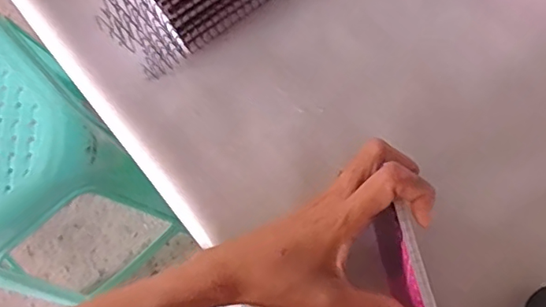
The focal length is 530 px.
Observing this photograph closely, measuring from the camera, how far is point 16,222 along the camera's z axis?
0.65 m

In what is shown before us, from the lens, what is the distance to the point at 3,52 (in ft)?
2.23

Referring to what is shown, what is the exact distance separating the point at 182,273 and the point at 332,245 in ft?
0.32

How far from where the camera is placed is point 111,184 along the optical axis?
2.396ft

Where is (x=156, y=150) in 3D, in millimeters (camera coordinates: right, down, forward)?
(-85, -1, 395)

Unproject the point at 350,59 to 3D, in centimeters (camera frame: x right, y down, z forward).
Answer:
(5.9, -7.0, 41.1)

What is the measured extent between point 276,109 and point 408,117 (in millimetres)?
99

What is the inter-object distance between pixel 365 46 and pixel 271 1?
80mm

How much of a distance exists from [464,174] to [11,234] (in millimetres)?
549

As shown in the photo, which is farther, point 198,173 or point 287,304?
point 198,173

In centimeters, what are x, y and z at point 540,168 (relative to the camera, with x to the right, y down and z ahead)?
(20.3, 1.2, 39.8)

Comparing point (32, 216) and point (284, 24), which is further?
point (32, 216)

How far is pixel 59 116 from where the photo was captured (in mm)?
676

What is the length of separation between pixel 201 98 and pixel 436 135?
17.7 cm

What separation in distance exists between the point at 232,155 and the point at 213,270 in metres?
0.10

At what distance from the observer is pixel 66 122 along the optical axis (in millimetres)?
678

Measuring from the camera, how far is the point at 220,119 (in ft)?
1.31

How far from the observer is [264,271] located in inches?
12.60

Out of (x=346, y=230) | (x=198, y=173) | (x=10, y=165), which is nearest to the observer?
(x=346, y=230)

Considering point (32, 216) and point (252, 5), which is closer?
point (252, 5)

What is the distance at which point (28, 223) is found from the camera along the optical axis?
0.67 meters

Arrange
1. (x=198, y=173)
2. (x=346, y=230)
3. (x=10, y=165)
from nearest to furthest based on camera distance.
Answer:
(x=346, y=230), (x=198, y=173), (x=10, y=165)

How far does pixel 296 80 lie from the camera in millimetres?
407
